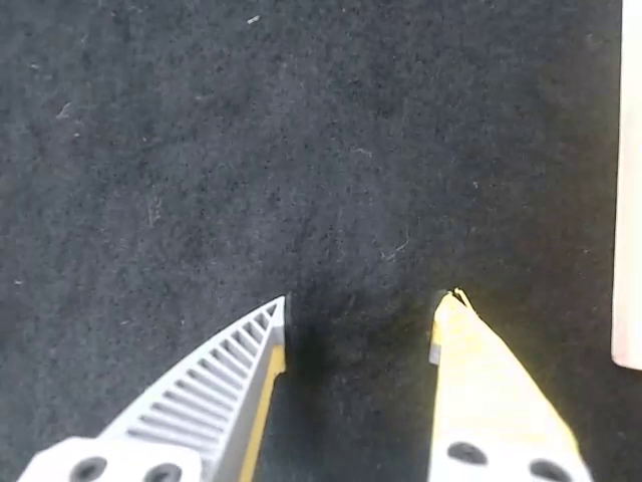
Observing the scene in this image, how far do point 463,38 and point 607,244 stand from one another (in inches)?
2.86

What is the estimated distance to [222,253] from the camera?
5.24 inches

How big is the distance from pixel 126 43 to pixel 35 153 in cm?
4.3

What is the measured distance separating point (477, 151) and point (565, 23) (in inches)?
1.84

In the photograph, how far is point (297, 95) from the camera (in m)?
0.136

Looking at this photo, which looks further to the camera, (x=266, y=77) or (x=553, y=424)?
(x=266, y=77)

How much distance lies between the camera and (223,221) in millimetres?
134

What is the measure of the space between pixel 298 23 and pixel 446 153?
5.9cm

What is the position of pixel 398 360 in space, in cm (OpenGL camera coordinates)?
(2.5, -3.6, -13.0)

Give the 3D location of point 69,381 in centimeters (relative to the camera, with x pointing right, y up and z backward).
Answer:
(-6.9, -4.2, -13.2)

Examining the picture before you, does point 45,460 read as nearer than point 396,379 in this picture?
Yes

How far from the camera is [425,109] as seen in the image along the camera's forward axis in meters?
0.134

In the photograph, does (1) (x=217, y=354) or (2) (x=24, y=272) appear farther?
(2) (x=24, y=272)

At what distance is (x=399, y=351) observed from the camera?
0.130 meters

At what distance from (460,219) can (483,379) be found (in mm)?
53

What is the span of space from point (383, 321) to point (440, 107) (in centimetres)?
6.5

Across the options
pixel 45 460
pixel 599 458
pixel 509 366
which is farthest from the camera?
pixel 599 458

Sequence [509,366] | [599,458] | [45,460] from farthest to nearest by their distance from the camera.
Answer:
[599,458] → [509,366] → [45,460]

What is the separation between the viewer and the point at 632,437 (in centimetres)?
12.7

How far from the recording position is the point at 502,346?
0.329 feet

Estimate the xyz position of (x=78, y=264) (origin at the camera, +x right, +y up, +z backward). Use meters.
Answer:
(-0.068, -0.009, -0.134)

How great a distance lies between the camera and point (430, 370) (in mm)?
129

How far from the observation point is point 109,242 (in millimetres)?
134
